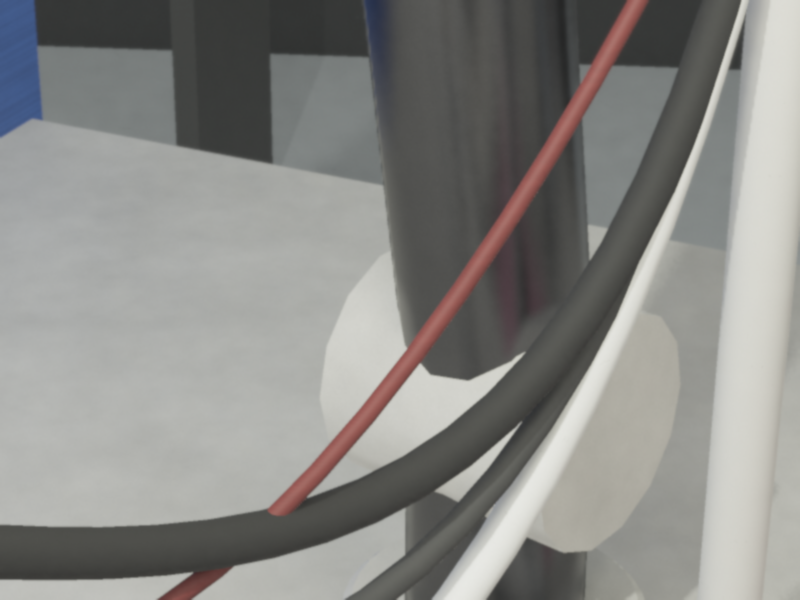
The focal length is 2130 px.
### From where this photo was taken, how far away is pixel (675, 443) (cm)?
104.2 centimetres.

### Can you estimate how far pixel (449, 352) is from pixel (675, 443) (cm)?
30.0 centimetres.

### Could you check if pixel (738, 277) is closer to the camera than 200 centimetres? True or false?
True.

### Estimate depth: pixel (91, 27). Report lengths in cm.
377.7 centimetres.

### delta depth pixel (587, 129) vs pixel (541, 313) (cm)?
270.6 centimetres.

